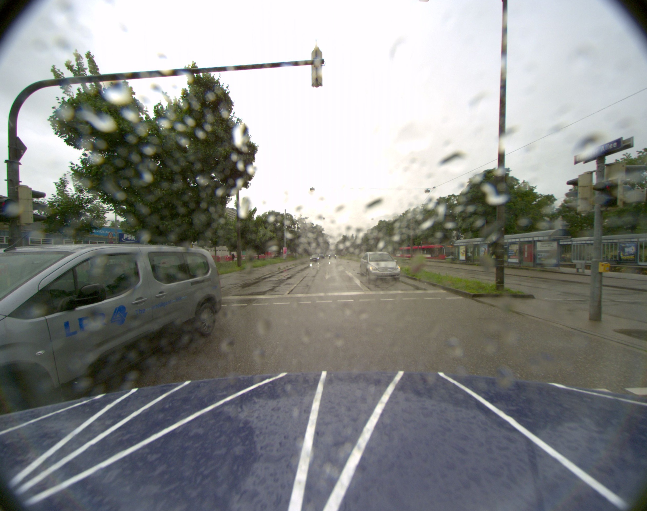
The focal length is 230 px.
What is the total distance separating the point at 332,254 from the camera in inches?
2382

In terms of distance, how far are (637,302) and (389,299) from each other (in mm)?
8280

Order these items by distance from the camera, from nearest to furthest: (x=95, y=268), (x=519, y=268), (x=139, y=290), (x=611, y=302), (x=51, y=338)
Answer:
(x=51, y=338), (x=95, y=268), (x=139, y=290), (x=611, y=302), (x=519, y=268)

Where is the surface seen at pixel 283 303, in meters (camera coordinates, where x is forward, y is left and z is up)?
(8.17, 1.47, -1.62)

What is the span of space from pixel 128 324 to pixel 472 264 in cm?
3044

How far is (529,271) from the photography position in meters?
18.4

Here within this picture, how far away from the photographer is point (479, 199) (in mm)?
46765

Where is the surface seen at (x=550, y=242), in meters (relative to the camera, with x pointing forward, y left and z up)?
(17.79, -17.68, 1.23)

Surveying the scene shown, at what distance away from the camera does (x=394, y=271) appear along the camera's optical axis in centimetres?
1199

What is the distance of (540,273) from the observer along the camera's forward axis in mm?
16859

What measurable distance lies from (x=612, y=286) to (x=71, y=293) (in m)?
19.2

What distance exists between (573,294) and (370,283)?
819 centimetres

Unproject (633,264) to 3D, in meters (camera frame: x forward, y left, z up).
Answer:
(20.90, -28.41, -0.63)

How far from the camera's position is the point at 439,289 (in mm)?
9497

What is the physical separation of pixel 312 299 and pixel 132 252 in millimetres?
19539

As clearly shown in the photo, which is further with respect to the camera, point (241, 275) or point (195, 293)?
point (241, 275)

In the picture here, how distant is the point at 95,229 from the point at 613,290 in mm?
30312

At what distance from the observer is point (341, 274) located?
17.1m

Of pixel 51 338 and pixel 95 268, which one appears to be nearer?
pixel 51 338

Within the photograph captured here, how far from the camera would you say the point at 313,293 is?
31.7 feet

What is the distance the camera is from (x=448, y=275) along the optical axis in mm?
12395

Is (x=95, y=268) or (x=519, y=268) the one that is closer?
(x=95, y=268)

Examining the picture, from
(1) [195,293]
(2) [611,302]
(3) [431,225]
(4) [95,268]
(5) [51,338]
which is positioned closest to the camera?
(5) [51,338]
